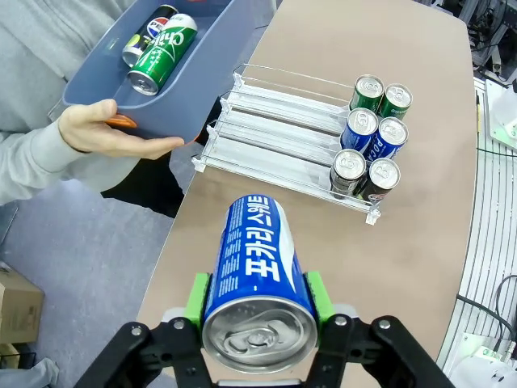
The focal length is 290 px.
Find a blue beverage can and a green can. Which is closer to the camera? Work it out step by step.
Blue beverage can: pixel (259, 326), depth ≈ 10.9 cm
Green can: pixel (149, 73), depth ≈ 34.8 cm
Comparison: 10.9 < 34.8
Closer to the camera: blue beverage can
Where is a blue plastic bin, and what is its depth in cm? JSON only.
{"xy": [176, 112], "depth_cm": 31.6}
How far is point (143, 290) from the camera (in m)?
1.412
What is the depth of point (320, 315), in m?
0.111
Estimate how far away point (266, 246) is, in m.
0.138
